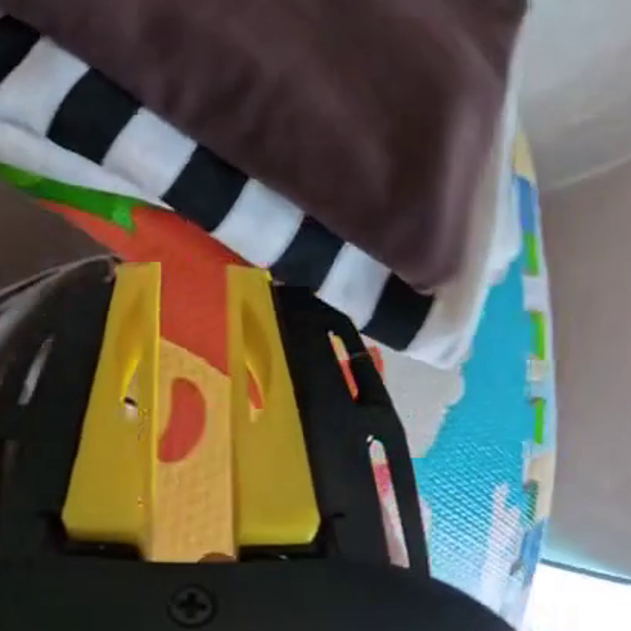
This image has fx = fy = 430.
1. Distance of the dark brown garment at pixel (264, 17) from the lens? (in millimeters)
230 mm
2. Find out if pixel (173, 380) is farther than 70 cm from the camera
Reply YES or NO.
NO
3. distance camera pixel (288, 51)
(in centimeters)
23.2 cm
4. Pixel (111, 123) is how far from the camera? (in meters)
0.210 m
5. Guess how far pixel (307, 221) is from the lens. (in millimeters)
275 mm
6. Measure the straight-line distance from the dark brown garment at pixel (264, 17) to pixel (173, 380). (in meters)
0.248 m
